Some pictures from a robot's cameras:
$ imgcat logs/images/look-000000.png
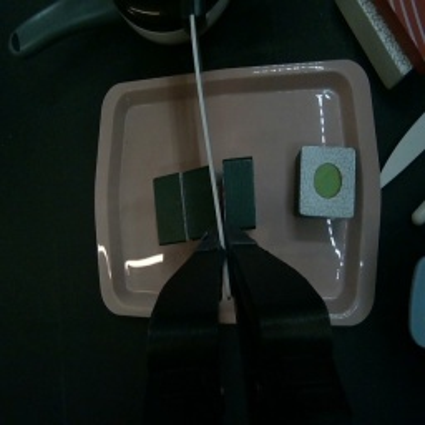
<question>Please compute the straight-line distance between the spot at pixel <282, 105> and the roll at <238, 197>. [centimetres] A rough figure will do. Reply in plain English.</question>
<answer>About 8 centimeters.</answer>
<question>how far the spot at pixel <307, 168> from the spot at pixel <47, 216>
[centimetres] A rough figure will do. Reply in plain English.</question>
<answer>It comes to 23 centimeters.</answer>
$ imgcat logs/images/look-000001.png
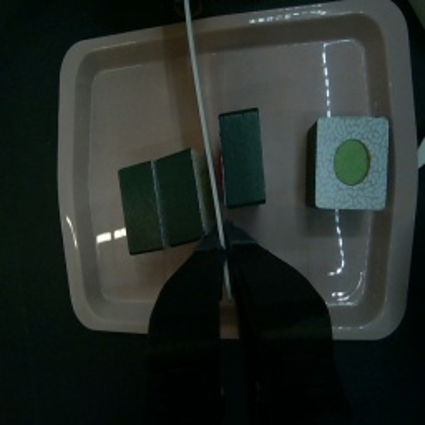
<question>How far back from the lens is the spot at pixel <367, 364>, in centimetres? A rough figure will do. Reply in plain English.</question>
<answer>Its depth is about 16 centimeters.</answer>
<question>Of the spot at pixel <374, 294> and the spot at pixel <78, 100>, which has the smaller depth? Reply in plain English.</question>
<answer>Looks like the spot at pixel <374, 294>.</answer>
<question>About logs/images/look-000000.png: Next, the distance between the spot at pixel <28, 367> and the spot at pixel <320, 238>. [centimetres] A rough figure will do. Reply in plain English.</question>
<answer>Straight line: 27 centimeters.</answer>
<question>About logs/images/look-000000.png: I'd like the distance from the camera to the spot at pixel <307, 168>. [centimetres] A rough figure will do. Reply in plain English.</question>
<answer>About 18 centimeters.</answer>
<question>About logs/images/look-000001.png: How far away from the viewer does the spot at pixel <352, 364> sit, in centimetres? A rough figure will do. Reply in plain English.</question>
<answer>Approximately 16 centimeters.</answer>
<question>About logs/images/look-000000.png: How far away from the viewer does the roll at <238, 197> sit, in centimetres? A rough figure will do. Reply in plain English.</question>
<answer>Its depth is about 18 centimeters.</answer>
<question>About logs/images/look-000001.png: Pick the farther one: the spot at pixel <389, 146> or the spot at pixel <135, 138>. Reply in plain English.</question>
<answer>I'd go with the spot at pixel <135, 138>.</answer>
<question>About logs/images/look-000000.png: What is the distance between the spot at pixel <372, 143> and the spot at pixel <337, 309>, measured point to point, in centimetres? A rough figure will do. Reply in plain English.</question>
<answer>~9 centimeters</answer>
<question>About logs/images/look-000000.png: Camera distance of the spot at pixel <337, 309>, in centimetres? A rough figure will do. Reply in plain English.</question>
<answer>Maybe 19 centimeters.</answer>
